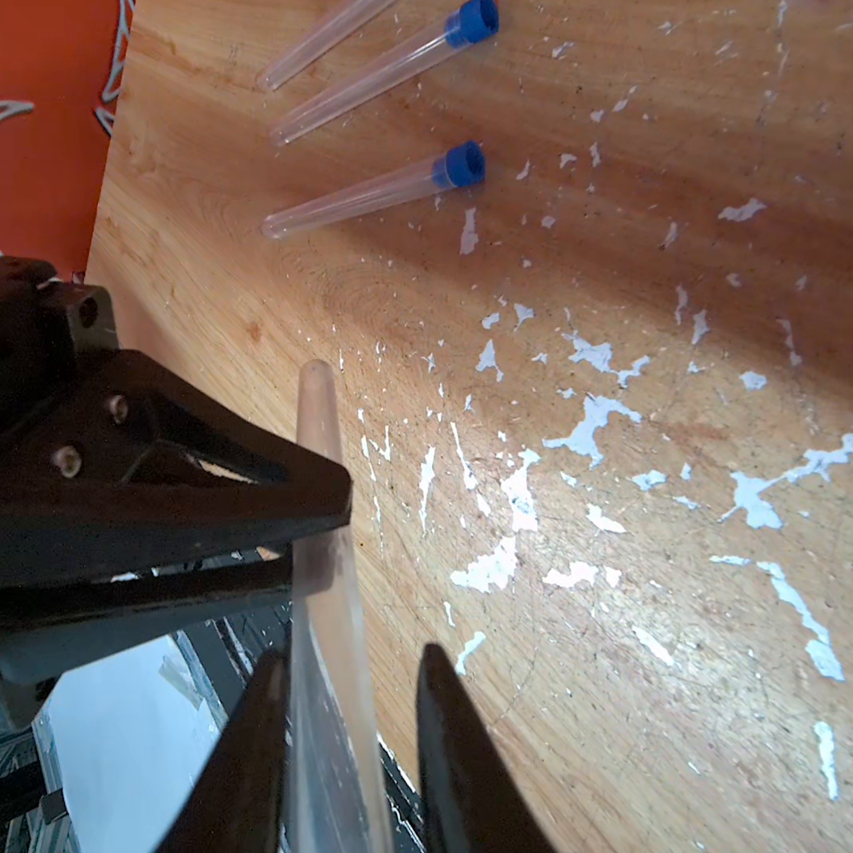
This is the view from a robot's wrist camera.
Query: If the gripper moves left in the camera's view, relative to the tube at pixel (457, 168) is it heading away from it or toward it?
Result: Away from it.
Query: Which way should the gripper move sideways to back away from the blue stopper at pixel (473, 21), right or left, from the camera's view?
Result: Left.
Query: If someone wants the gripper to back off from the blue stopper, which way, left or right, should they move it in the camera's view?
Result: Left.
